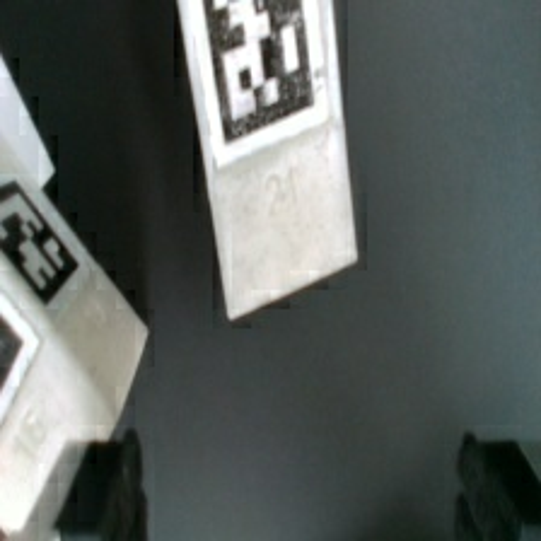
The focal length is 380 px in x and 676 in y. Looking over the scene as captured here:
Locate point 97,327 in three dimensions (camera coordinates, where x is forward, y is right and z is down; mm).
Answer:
(95, -44, 8)

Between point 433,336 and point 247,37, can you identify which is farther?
point 433,336

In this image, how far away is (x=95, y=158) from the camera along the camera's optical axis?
4.20 inches

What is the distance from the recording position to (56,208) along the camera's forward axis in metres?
0.107

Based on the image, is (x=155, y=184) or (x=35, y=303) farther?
(x=155, y=184)

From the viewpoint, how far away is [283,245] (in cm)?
8.3

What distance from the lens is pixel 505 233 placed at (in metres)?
0.122

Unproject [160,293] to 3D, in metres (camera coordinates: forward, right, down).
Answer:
(0.114, -0.034, 0.005)

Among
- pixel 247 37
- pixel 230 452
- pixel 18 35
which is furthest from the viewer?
pixel 230 452

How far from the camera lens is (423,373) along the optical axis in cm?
12.6

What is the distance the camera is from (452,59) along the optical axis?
0.368 feet

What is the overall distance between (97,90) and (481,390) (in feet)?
0.429

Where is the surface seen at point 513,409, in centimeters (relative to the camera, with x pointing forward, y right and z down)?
(13.2, 8.2, 2.8)

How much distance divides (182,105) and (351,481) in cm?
8.8

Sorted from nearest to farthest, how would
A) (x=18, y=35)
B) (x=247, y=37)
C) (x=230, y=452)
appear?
1. (x=247, y=37)
2. (x=18, y=35)
3. (x=230, y=452)

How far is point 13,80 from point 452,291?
13.2cm

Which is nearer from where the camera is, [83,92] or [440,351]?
[83,92]

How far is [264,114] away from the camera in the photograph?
7.9cm

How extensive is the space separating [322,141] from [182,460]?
0.250ft

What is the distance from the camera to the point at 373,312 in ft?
0.399

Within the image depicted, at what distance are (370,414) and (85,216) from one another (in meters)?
0.094

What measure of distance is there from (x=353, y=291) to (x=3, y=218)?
9.3 centimetres

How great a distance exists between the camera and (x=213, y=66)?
0.076m
